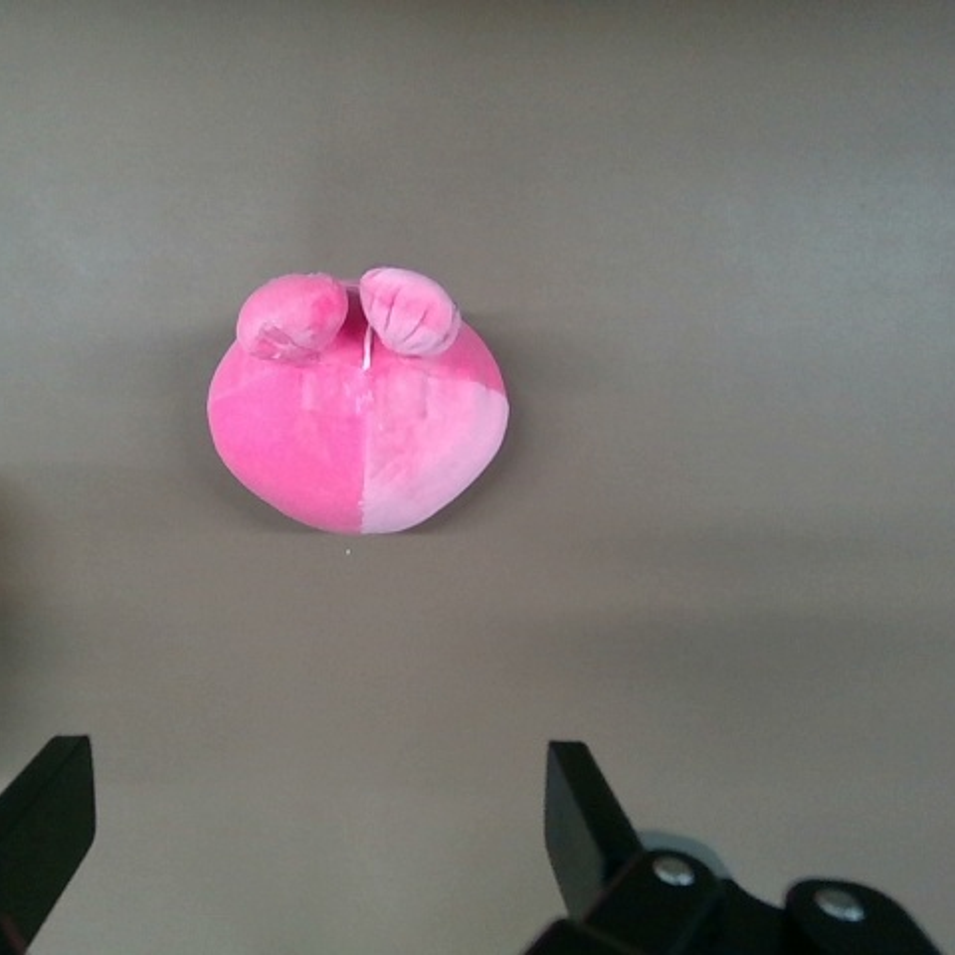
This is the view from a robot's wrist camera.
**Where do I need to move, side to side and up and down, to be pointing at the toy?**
0.1 inches right, then 2.9 inches up

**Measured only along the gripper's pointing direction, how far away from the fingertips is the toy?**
10.8 inches

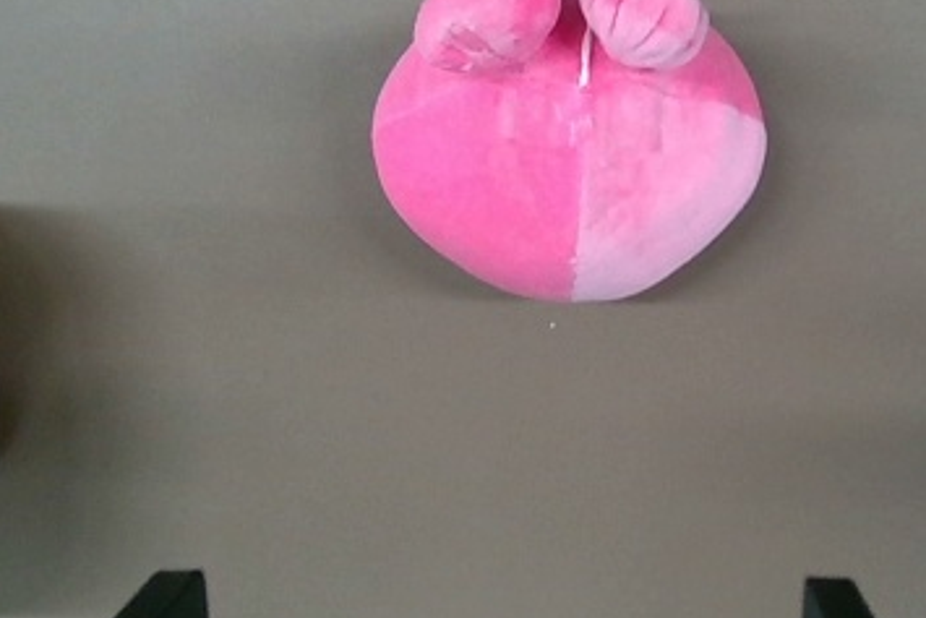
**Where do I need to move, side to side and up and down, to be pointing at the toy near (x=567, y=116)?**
0.3 inches right, then 3.1 inches up

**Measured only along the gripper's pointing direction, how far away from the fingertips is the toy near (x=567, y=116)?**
10.8 inches

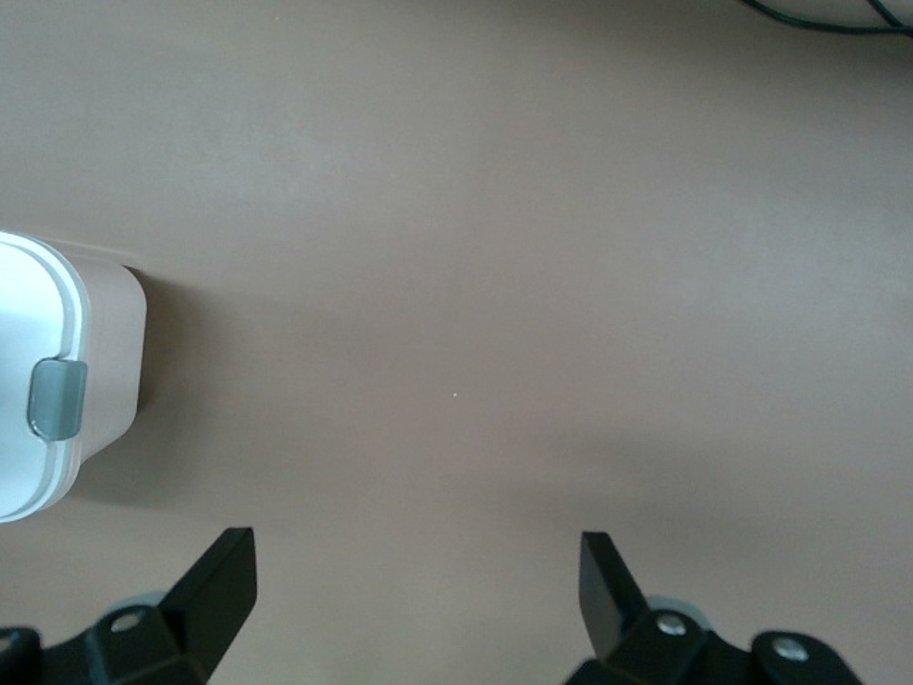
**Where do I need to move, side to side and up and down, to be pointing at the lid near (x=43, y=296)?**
12.4 inches left, then 2.6 inches up

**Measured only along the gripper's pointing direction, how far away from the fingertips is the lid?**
11.0 inches

